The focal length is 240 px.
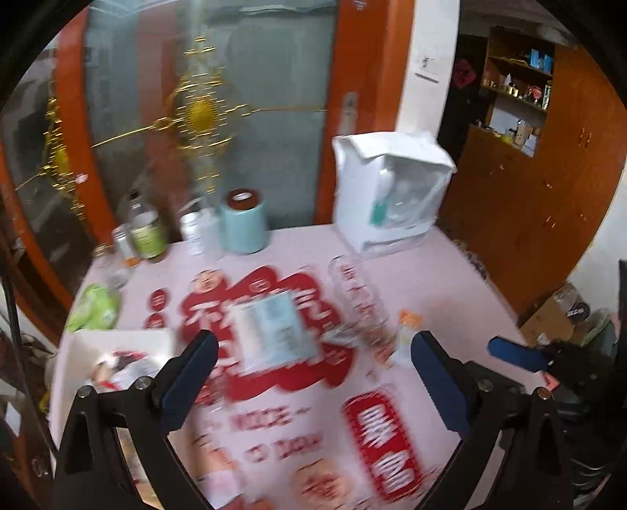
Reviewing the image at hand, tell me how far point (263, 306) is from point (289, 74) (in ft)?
1.67

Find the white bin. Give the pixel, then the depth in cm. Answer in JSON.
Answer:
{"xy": [118, 338], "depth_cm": 30.9}

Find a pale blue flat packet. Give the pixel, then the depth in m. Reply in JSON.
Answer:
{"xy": [270, 334], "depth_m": 0.406}

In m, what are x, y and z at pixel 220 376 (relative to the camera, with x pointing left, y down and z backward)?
(0.156, 0.189, -0.362)

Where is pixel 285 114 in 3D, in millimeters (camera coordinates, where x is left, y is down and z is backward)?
(61, -357, -486)

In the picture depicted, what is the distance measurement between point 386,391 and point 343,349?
0.369 ft

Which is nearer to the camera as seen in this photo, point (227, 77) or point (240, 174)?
point (227, 77)

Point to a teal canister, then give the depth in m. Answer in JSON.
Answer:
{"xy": [243, 224], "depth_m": 0.519}

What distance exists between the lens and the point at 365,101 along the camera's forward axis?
1.579 feet

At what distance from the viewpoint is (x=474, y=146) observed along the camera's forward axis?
5.051 feet

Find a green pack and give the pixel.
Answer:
(96,306)

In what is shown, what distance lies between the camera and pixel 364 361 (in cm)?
40.8

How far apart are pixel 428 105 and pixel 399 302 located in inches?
21.26

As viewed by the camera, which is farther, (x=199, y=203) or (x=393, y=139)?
(x=199, y=203)

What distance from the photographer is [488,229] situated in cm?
158.9

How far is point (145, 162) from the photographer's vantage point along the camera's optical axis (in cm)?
44.9

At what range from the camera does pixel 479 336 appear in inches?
17.70

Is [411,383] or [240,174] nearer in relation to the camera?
[411,383]

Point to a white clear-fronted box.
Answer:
(391, 204)

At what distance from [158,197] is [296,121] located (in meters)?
0.40

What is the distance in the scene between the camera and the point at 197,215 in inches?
20.56

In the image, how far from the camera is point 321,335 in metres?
0.44
